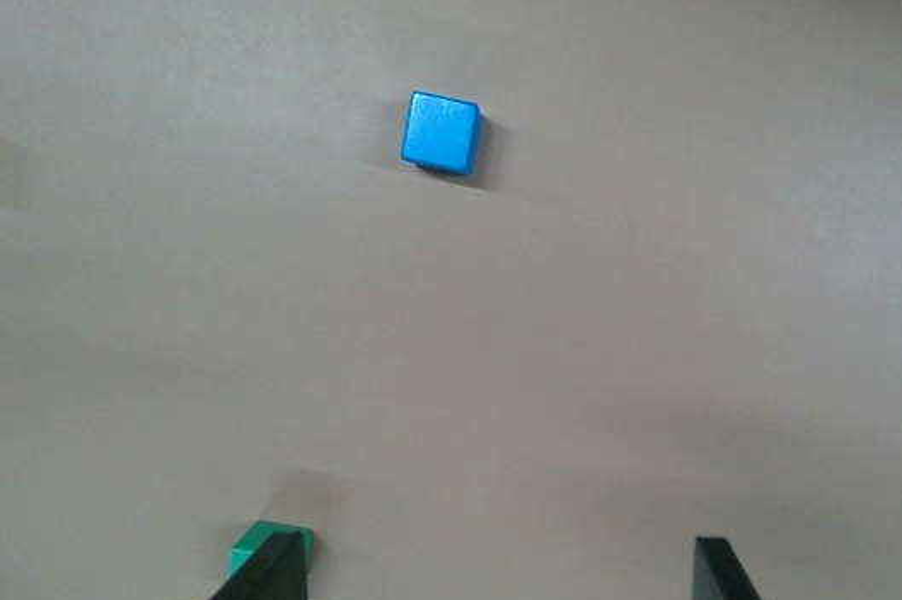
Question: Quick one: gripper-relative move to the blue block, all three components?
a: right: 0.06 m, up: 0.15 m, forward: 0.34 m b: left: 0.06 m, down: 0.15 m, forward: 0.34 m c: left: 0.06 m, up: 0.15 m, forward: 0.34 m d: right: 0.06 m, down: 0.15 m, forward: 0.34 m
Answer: c

